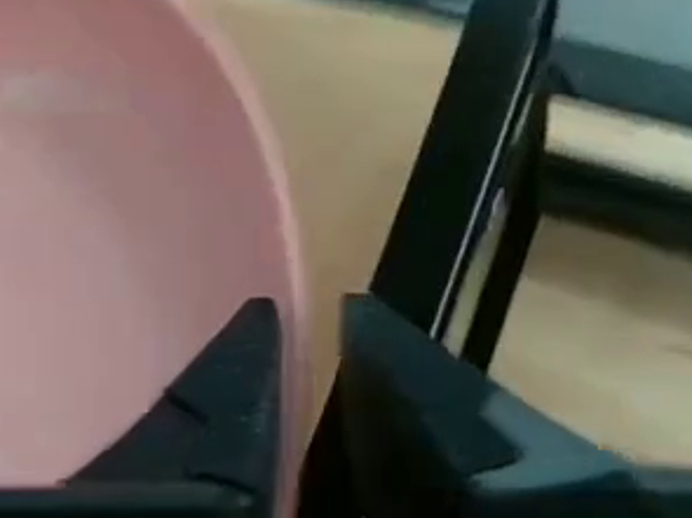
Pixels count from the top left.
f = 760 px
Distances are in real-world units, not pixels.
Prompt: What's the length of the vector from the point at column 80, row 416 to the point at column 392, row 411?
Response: 10 centimeters

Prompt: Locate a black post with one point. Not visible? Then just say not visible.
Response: column 482, row 127

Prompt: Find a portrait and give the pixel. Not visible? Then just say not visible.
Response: not visible

